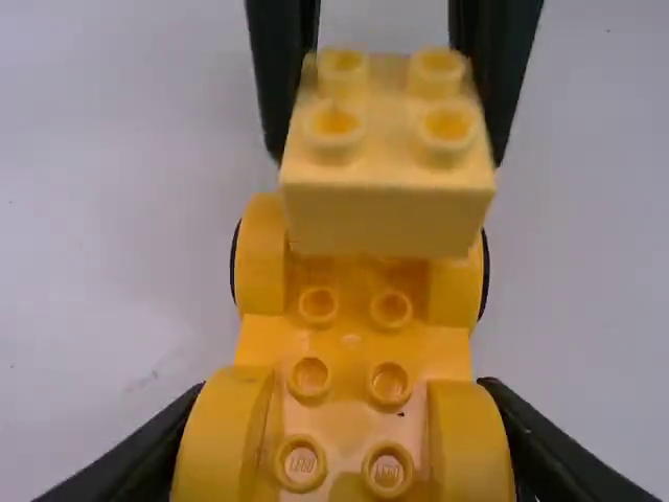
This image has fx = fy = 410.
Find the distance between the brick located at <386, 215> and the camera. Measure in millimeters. It's 66 millimeters away.
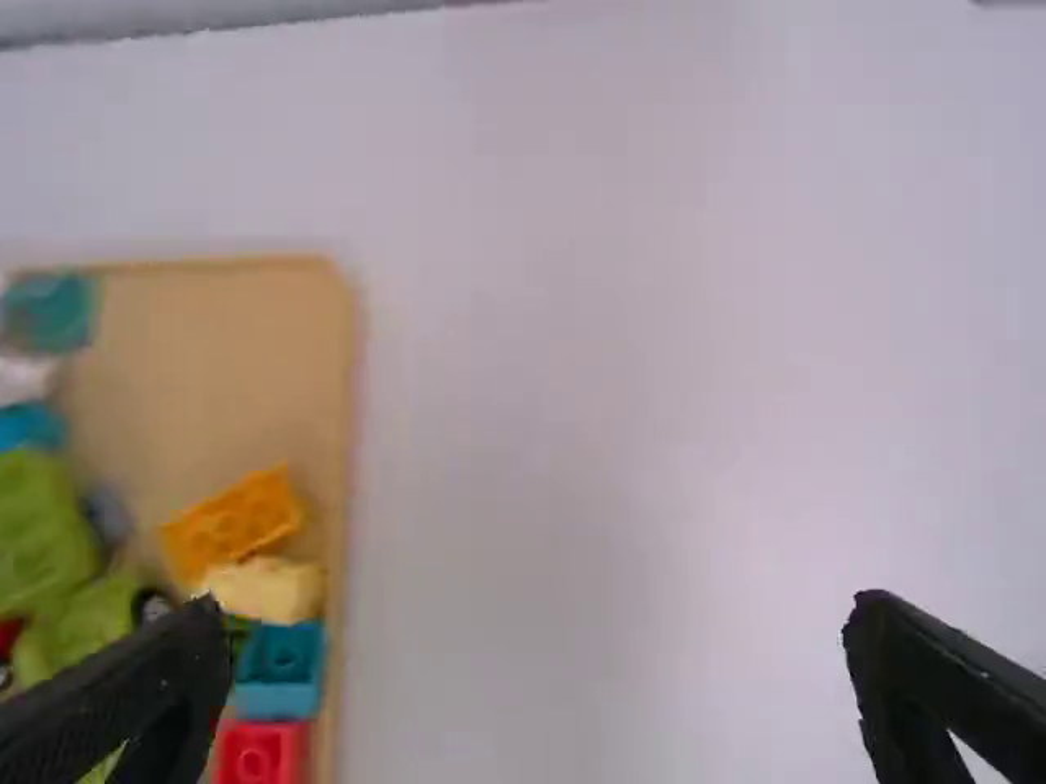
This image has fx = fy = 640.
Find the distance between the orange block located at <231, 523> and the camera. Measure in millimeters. It's 296 millimeters away.
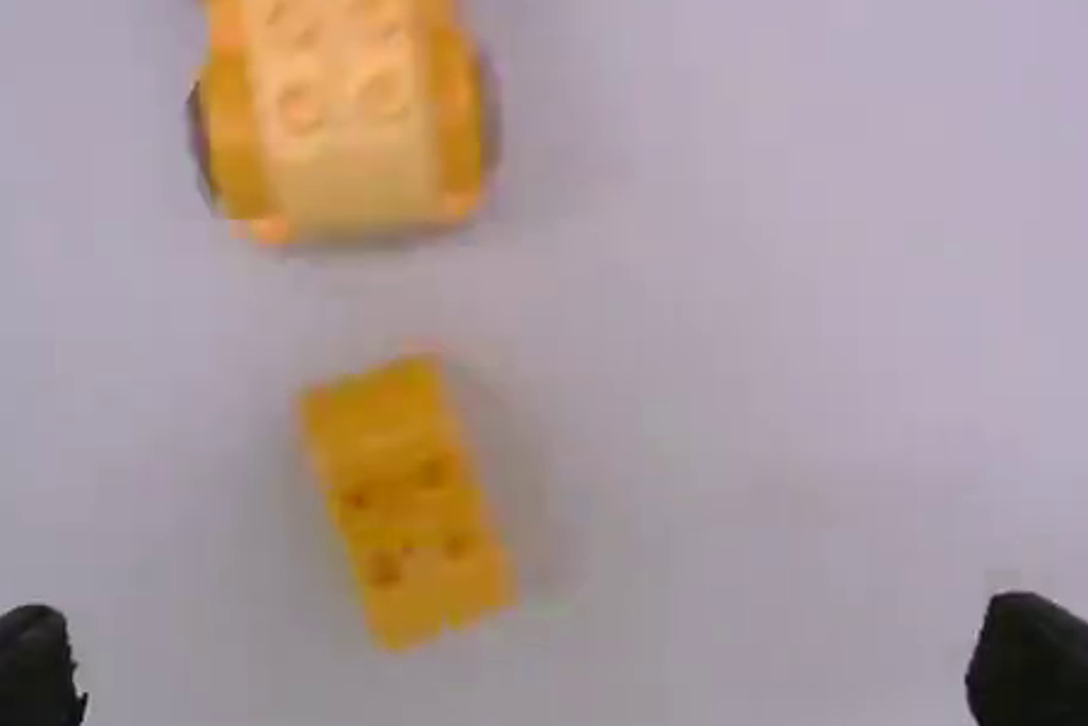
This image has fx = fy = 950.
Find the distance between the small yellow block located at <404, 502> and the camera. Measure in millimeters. It's 202 millimeters away.
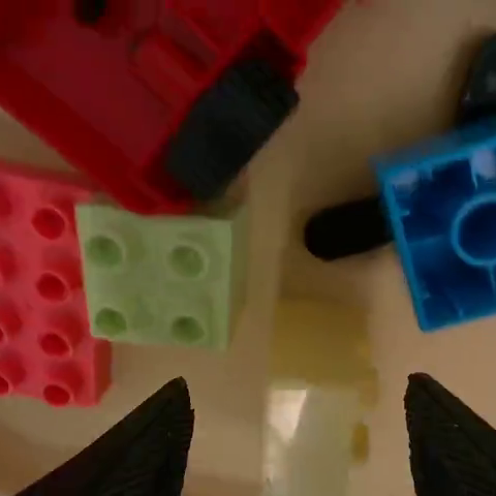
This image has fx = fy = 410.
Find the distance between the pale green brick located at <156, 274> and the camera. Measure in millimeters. It's 87 millimeters away.
